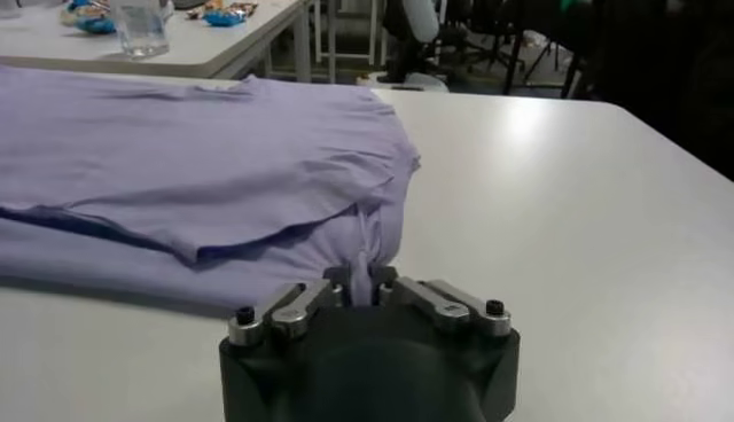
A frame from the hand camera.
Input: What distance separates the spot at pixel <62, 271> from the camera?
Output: 0.255 m
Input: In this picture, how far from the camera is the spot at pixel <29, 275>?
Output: 0.254 m
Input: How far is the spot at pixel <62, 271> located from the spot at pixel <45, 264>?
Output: 0.011 m
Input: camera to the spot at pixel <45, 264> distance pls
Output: 0.253 m
